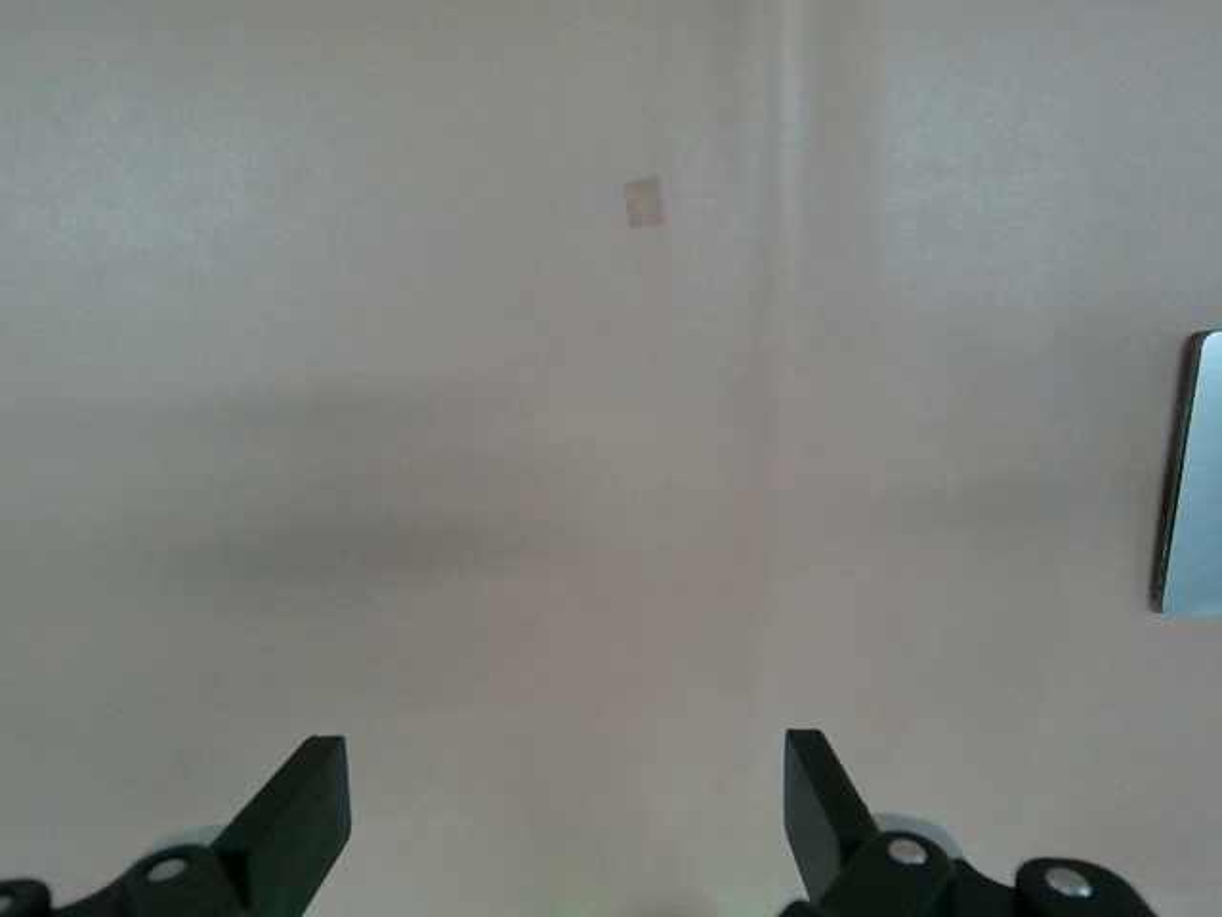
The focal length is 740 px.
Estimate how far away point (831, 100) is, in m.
0.466
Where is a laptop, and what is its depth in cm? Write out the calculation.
Pixel: (1192, 478)
Endpoints: (1185, 348), (1185, 616)
Apparent size = 616 - 348 = 268 px
Actual size: about 20.4 cm
Distance = focal length * actual size / apparent size = 740 * 20.4 / 268 = 56.3 cm
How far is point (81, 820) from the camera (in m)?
0.601
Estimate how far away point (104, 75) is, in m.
0.460
